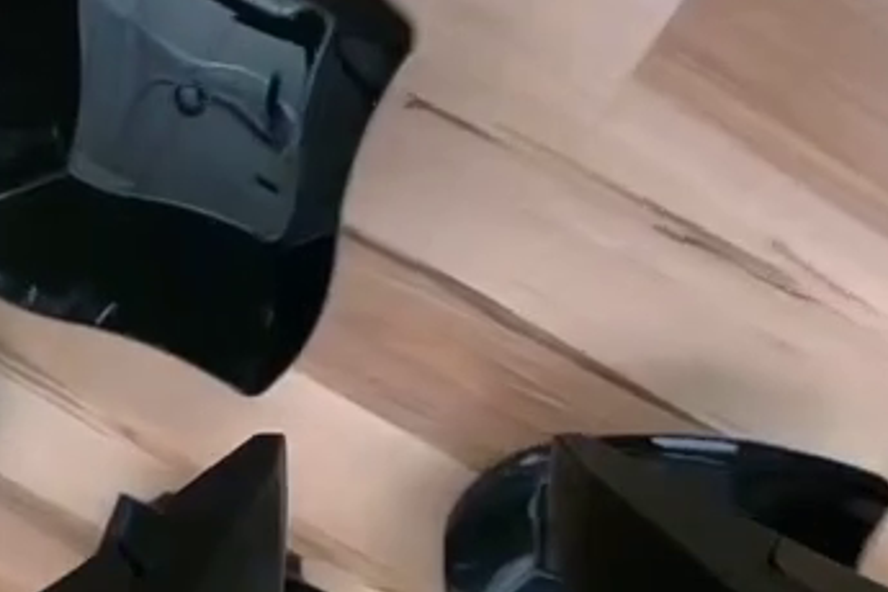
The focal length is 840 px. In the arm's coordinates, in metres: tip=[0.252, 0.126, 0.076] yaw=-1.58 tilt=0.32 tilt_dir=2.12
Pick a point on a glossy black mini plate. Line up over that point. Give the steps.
Glossy black mini plate: at (160, 50)
Where the gripper would land: (509, 215)
Offset right in the image: about -0.070 m
Offset up in the image: about 0.034 m
Image right, in the arm's axes = (cos(yaw), sin(yaw)) = (cos(-1.58), sin(-1.58)) = (-0.009, -1.000)
Image up, in the arm's axes = (-sin(yaw), cos(yaw)) = (1.000, -0.009)
Move = offset right * image right + offset up * image up = -0.070 * (-0.009, -1.000) + 0.034 * (1.000, -0.009) = (0.035, 0.070) m
New position = tip + move = (0.252, 0.126) + (0.035, 0.070) = (0.287, 0.196) m
Distance to move = sqrt(0.035^2 + 0.070^2) = 0.078 m
Lined up before the move (within 0.02 m)? 0.078 >= 0.02, so no
